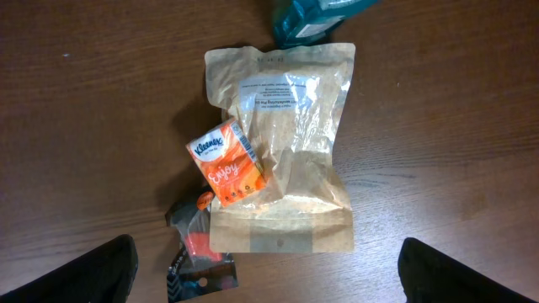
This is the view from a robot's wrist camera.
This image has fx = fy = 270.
[request] I need to line up with the packet at [278, 88]. How far sideways in centimeters? A rough figure will do.
[reply] 1 to the right
[request] Is the packet at [278, 88] still farther away than 10 centimetres along the line the tool tip is pointing?
[reply] Yes
